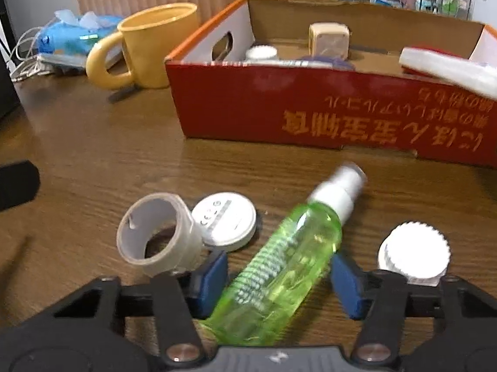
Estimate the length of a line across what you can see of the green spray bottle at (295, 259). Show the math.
True size ≈ 2.8 cm
Edges: (267, 240), (321, 278)
Size in the image = sqrt((321 - 267)^2 + (278 - 240)^2) = 66 px
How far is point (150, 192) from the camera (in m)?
0.22
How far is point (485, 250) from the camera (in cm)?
17.5
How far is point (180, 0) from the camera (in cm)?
41.3
